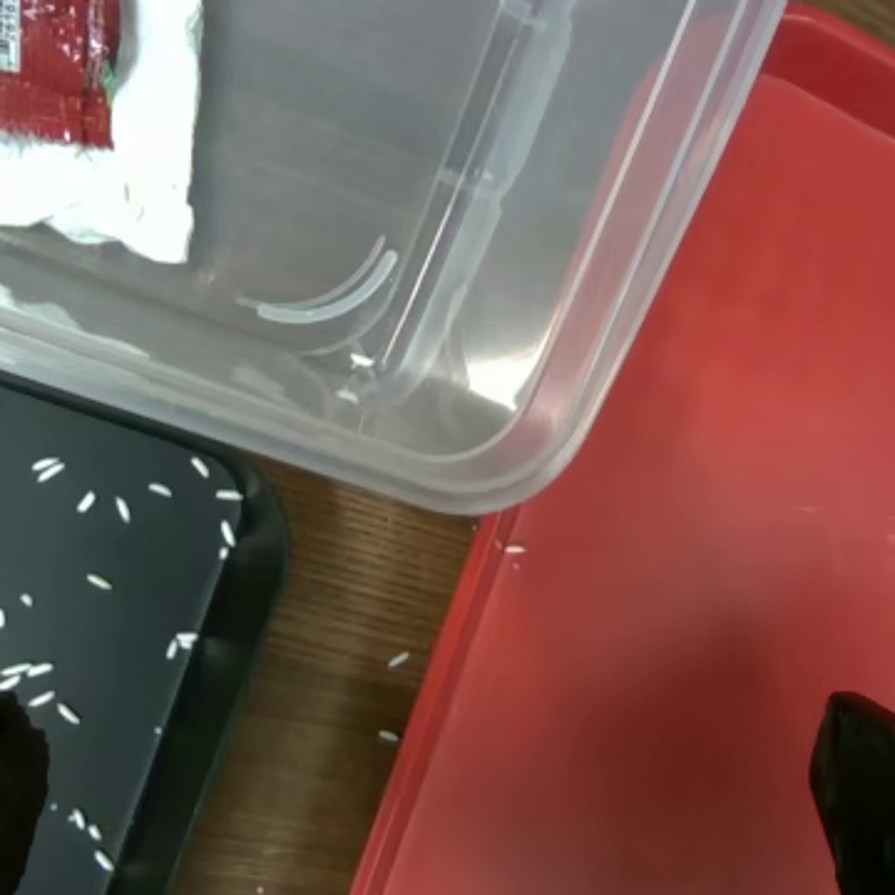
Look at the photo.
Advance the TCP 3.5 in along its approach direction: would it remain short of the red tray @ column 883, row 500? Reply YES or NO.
YES
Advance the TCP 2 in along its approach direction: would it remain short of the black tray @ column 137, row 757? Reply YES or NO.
YES
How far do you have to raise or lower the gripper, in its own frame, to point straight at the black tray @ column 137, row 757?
4.0 in down
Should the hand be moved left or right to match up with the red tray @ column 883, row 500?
right
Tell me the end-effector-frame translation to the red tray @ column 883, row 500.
6.0 in right, 2.4 in down, 6.3 in forward
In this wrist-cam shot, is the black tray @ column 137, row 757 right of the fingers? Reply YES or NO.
NO
